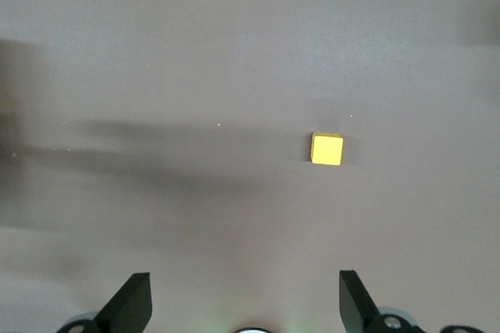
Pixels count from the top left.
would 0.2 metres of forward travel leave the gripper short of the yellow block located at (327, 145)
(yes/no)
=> Yes
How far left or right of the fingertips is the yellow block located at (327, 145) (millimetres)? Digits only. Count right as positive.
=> +120
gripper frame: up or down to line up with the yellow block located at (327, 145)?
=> up
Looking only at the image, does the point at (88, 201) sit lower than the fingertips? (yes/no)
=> No
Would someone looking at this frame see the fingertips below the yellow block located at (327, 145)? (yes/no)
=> Yes
